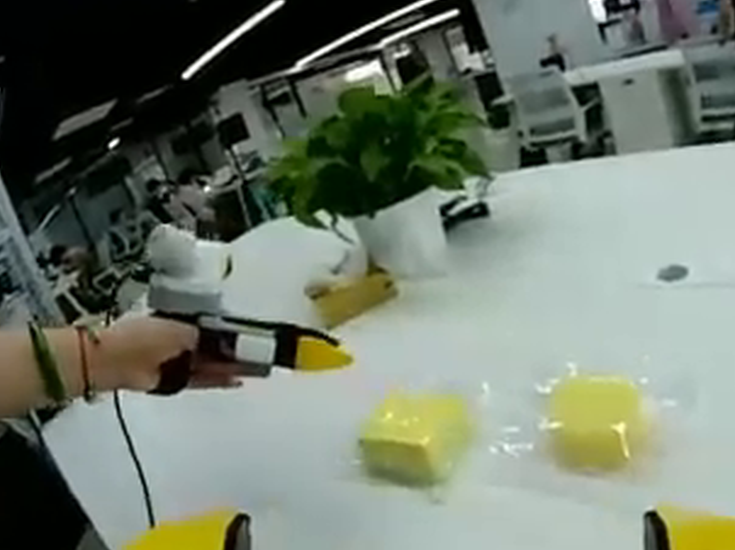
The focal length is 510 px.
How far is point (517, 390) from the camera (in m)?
0.500
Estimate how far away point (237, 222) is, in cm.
521.0
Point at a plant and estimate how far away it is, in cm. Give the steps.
Pixel: (385, 149)
Endpoints: (269, 180), (476, 115)
Size in the image = √((476 − 269)² + (180 − 115)²) = 217 px
Physical size ≈ 36.4 cm
Distance from the camera = focal length × physical size / size in the image = 510 × 36.4 / 217 = 85.5 cm
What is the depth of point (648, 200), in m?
0.825
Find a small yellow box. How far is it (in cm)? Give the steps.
Pixel: (419, 434)
Endpoints: (361, 438), (468, 438)
Size in the image = 468 − 361 = 107 px
Physical size ≈ 9.5 cm
Distance from the camera = focal length × physical size / size in the image = 510 × 9.5 / 107 = 45.3 cm
